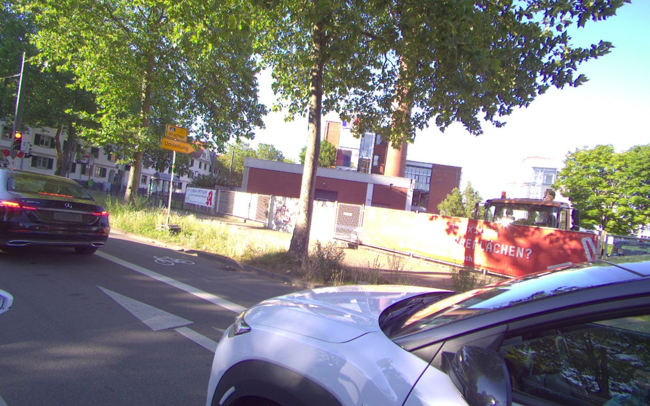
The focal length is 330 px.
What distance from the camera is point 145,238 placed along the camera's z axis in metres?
9.97

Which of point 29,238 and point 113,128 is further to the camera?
point 113,128

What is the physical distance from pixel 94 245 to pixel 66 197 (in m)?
0.93

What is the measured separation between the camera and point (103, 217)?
624 cm

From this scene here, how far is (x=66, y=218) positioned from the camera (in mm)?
5619

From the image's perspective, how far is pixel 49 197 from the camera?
18.4ft

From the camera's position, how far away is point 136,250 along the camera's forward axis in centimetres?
808

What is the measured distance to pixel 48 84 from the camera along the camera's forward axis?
26.5 metres

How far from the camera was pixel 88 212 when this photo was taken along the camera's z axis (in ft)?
19.2

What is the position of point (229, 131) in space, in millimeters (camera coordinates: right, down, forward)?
(-5675, -4504, 19465)

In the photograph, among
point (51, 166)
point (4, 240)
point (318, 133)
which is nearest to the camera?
point (4, 240)

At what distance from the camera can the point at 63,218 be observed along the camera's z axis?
220 inches

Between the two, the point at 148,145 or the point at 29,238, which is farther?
the point at 148,145

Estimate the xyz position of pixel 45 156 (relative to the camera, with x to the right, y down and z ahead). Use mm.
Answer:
(-40333, -7643, 47879)

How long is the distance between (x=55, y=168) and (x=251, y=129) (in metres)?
47.4

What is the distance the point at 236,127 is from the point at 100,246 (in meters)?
15.5

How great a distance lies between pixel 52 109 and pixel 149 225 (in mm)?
23326

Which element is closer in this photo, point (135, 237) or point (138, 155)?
point (135, 237)

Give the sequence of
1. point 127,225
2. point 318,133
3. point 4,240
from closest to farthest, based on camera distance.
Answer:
point 4,240, point 318,133, point 127,225

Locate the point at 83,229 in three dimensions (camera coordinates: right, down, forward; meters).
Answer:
(-4.20, 0.30, 5.77)

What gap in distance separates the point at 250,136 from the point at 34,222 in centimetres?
1383

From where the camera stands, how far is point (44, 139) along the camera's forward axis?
157 feet

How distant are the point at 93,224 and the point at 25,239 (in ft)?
3.11
